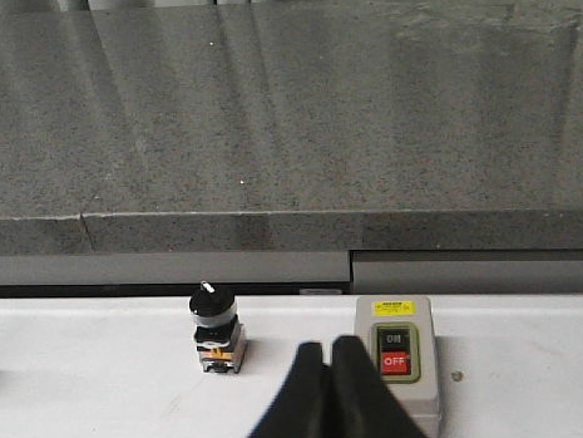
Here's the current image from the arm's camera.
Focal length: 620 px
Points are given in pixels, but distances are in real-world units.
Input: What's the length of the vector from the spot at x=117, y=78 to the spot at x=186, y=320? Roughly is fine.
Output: Roughly 378 mm in a straight line.
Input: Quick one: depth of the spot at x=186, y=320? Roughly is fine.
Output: Roughly 548 mm.
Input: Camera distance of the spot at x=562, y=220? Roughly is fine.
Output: That's 469 mm.
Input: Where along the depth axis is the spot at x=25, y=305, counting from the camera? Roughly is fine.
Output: Approximately 589 mm.
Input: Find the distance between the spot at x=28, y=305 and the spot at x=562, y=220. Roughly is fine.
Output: Close to 474 mm.
